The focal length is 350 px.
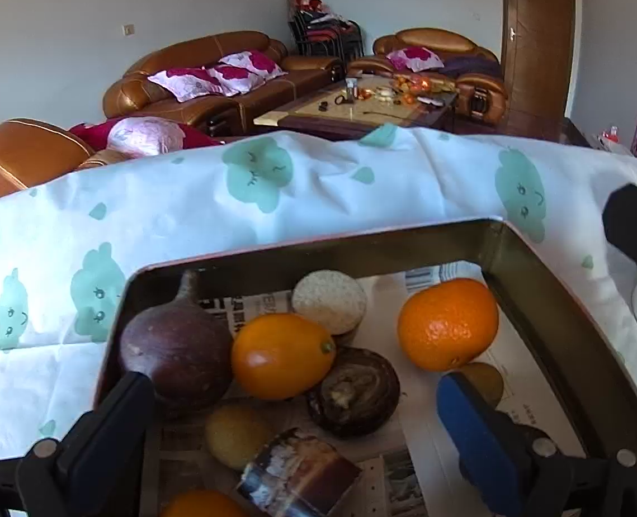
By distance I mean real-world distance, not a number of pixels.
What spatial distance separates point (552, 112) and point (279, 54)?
3.26 m

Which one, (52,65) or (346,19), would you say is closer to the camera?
(52,65)

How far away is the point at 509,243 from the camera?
0.17m

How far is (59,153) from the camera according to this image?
2.685 ft

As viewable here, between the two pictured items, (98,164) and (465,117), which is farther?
(465,117)

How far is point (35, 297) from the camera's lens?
0.587 ft

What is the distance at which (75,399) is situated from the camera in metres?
0.14

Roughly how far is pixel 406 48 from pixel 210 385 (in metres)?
3.79

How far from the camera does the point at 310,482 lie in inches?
3.43

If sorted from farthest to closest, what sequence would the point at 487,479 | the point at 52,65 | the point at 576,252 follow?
the point at 52,65
the point at 576,252
the point at 487,479

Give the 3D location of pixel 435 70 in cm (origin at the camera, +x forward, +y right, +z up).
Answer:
(278.6, 114.7, 180.7)

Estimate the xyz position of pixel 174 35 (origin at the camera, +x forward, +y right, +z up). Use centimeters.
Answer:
(229.7, -119.0, 195.2)

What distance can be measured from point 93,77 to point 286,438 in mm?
2712

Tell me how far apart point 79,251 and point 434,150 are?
9.58 inches

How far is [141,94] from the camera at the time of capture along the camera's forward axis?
74.81 inches

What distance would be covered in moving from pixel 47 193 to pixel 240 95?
88.74 inches

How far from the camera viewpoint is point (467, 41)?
2877 millimetres

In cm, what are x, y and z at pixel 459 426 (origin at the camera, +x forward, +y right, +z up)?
(8.4, 4.1, -4.7)

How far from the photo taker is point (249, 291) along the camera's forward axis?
17.4cm

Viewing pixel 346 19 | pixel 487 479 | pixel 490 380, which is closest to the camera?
pixel 487 479

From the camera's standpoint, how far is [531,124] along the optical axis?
3040 millimetres

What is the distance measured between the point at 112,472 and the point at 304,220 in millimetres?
152

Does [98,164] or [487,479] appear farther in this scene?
[98,164]
